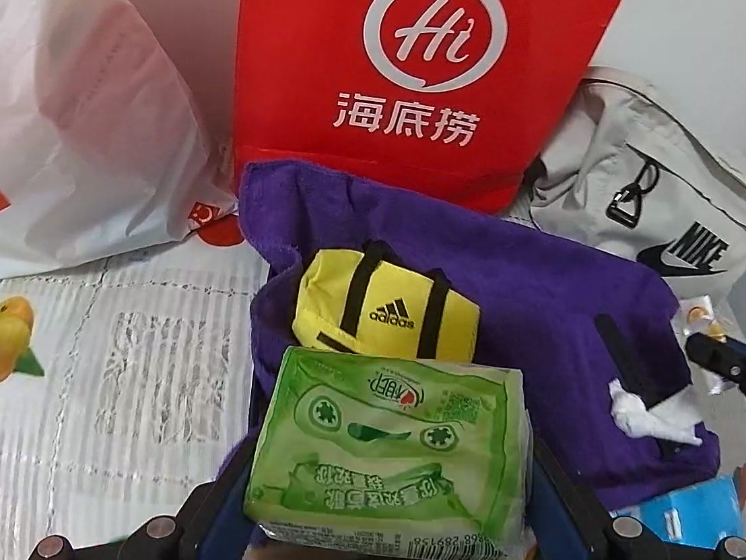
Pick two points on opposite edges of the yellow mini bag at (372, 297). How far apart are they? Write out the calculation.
Actual size ~ 10.8 cm
Opposite edges: (299, 289), (479, 309)
Size in the image = sqrt((479 - 299)**2 + (309 - 289)**2) = 181 px
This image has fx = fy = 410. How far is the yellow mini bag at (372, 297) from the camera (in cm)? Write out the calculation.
Distance = focal length * actual size / size in the image = 410 * 10.8 / 181 = 24.5 cm
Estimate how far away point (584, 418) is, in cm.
26.6
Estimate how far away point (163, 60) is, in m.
0.170
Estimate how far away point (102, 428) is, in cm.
18.2
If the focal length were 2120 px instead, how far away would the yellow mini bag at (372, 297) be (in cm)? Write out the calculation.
Distance = focal length * actual size / size in the image = 2120 * 10.8 / 181 = 126.5 cm
